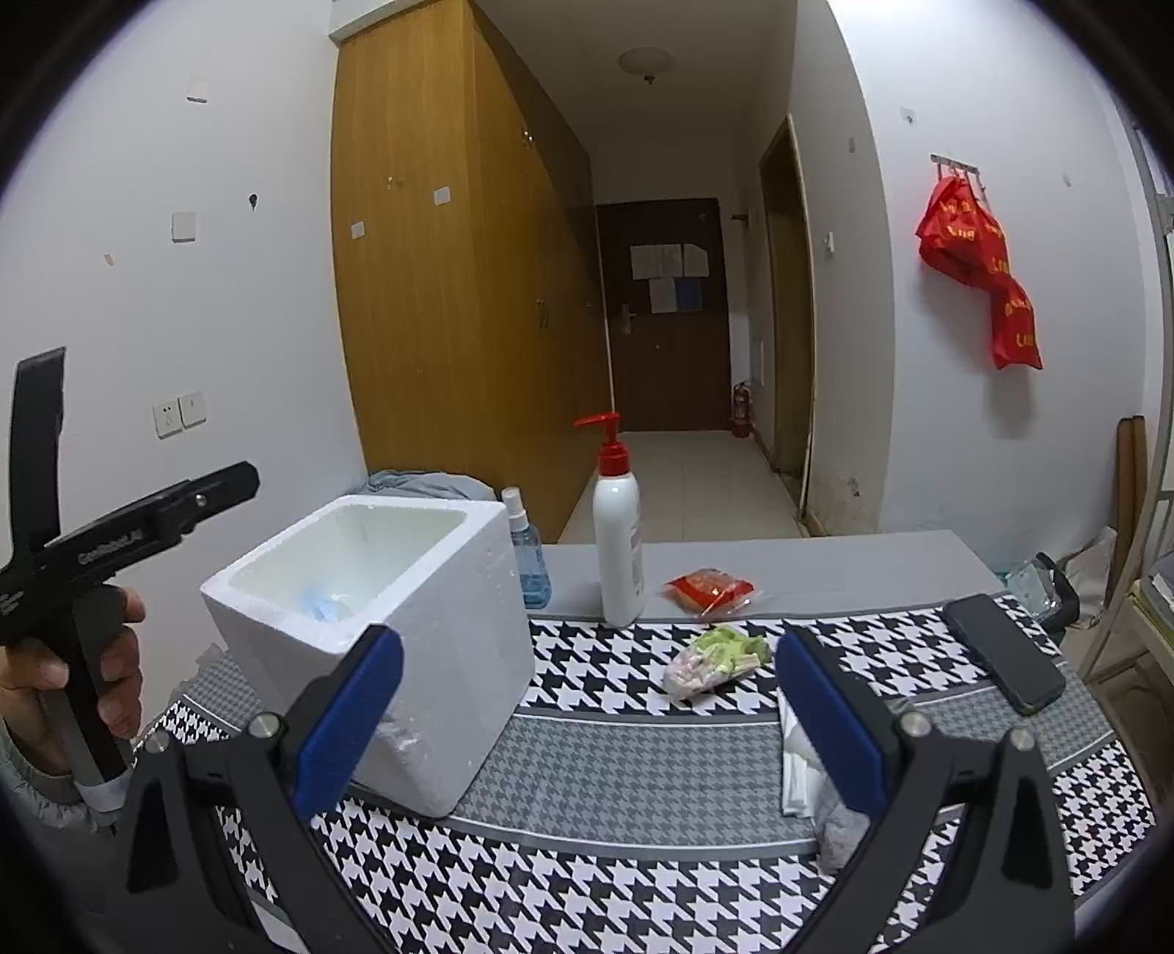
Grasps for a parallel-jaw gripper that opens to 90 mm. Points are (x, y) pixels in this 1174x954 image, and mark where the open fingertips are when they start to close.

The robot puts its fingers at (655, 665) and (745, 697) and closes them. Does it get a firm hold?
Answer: Yes

